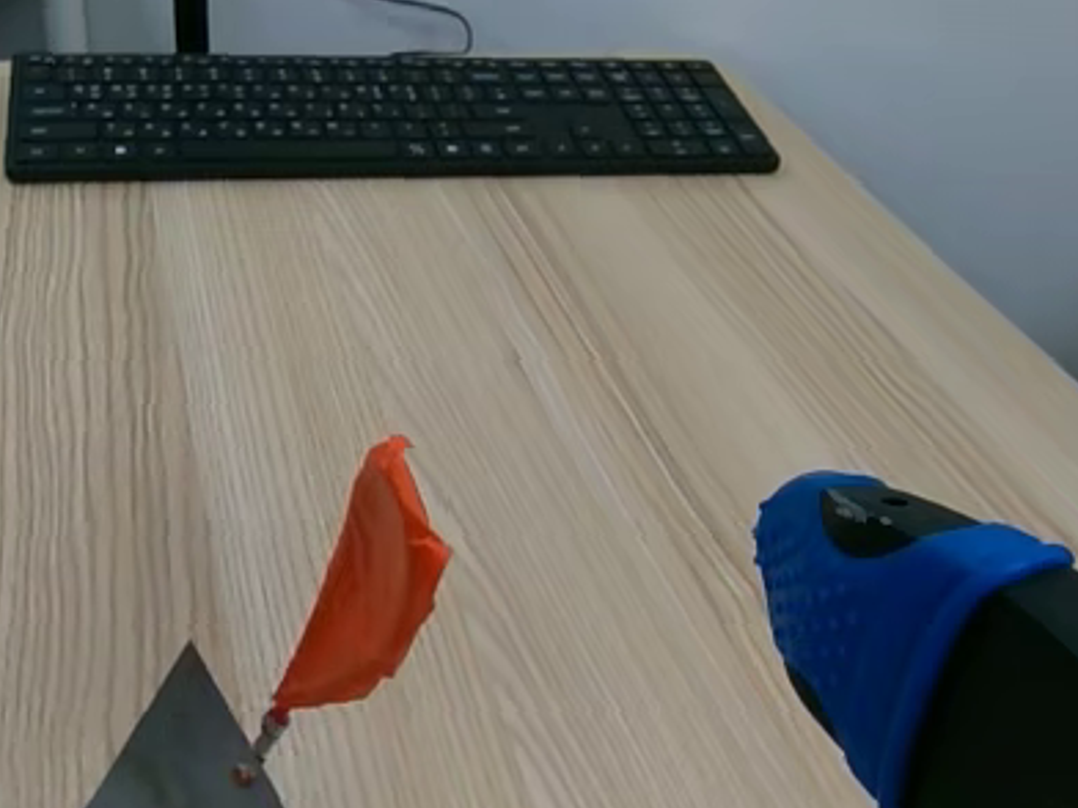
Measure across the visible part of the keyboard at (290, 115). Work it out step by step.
True size ≈ 40.8 cm
Endpoints: (6, 119), (745, 110)
Size in the image = √((745 - 6)² + (119 - 110)²) = 739 px
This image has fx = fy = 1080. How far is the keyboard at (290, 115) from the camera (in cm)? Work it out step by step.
Depth = focal length × true size / size in the image = 1080 × 40.8 / 739 = 59.6 cm
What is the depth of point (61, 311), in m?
0.449
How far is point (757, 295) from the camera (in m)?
0.508
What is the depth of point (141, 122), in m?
0.549
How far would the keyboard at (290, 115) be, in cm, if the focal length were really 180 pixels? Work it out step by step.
Depth = focal length × true size / size in the image = 180 × 40.8 / 739 = 9.9 cm
